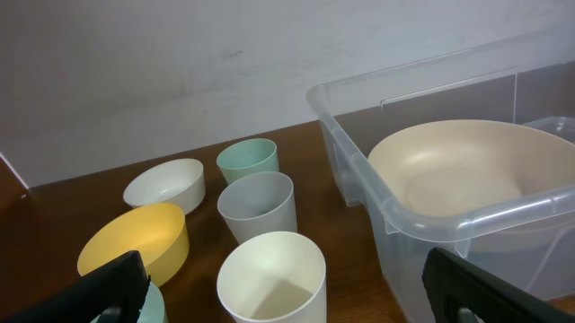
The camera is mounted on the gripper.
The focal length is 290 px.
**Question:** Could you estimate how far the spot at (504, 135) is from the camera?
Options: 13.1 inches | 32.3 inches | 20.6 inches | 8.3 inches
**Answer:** 13.1 inches

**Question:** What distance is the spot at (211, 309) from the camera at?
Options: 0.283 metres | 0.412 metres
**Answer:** 0.283 metres

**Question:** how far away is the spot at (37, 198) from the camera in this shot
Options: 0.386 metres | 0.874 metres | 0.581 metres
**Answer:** 0.581 metres

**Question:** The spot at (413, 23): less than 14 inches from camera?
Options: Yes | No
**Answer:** No

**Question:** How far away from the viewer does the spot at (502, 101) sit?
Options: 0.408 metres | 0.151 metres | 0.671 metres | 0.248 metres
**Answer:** 0.408 metres

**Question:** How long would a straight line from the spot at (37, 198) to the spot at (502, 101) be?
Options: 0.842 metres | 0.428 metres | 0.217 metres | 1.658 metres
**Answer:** 0.842 metres

